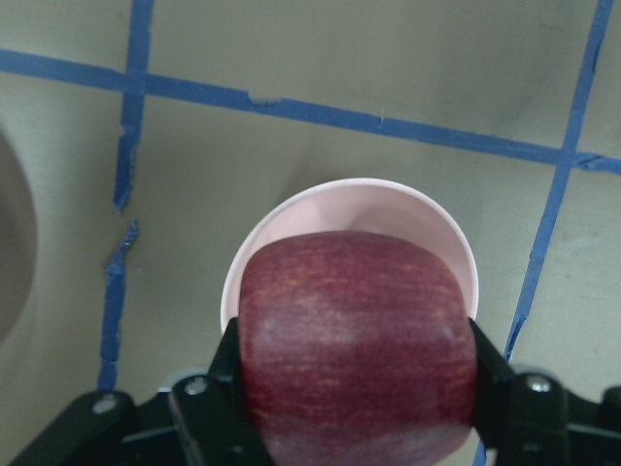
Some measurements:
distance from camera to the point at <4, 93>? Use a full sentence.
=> The camera sees the point at <4, 93> at a depth of 0.211 m.
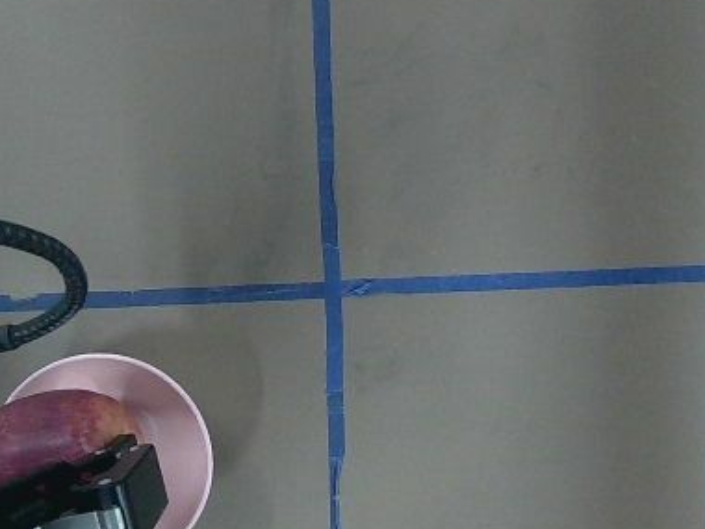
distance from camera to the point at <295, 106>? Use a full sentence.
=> The camera sees the point at <295, 106> at a depth of 0.507 m.
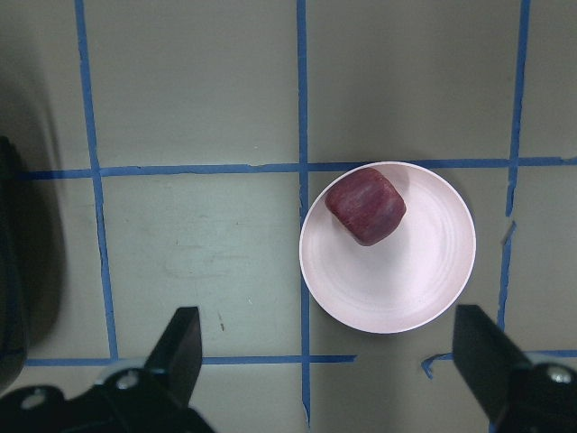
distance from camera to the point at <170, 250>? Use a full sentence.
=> The camera sees the point at <170, 250> at a depth of 0.499 m.
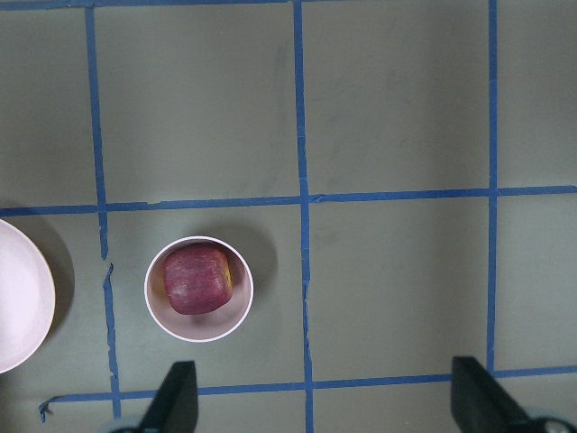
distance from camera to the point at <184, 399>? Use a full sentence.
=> The camera sees the point at <184, 399> at a depth of 0.130 m.
